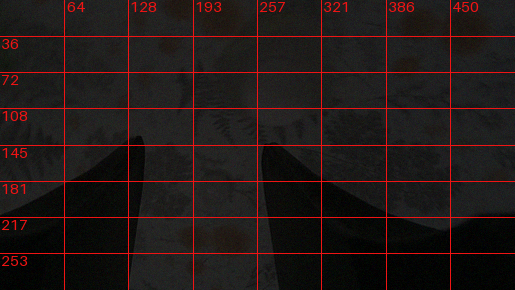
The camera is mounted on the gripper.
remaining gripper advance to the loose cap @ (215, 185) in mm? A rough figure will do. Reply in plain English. For the fingertips to be even with the loose cap @ (215, 185), the arm must advance 116 mm.
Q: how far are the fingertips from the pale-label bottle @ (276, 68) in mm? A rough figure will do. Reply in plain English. The gap between the jaw tips and the pale-label bottle @ (276, 68) is about 45 mm.
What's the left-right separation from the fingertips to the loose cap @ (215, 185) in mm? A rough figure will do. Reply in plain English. The TCP must translate sideways to align with the loose cap @ (215, 185), by 10 mm to the right.
